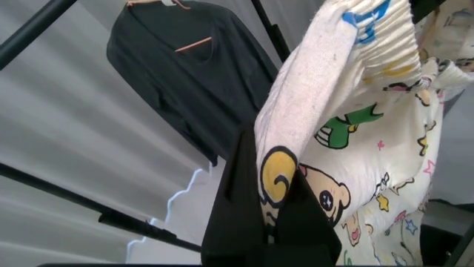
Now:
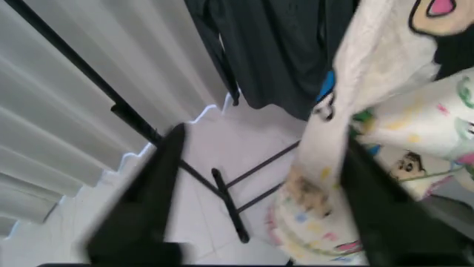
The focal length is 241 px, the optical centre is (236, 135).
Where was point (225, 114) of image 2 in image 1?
[212, 174]
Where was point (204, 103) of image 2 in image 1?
[191, 170]
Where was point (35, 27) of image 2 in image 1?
[16, 179]
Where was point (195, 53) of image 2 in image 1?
[169, 130]
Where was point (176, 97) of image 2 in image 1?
[163, 174]
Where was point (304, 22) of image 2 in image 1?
[242, 96]
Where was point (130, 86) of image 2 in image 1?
[117, 179]
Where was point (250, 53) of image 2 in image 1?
[210, 127]
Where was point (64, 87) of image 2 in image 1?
[55, 200]
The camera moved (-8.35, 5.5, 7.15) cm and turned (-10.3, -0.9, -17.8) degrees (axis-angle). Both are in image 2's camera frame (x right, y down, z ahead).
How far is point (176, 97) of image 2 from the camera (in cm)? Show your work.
In image 1: (163, 174)
Lens distortion: small
With the camera's turn undone = (163, 174) rotated by (10.3, 0.9, 17.8) degrees = (166, 108)
Shift in y = 108 - 97 = 11 px
Pixels from centre = 108 - 135 = -27 px
Depth = (focal length * move down - pixels from centre * move ahead) / shift = (241 * 5.5 - (-27) * 7.15) / 11 = (1325.5 - (-193.05)) / 11 = 1518.55 / 11 = 138.0 cm
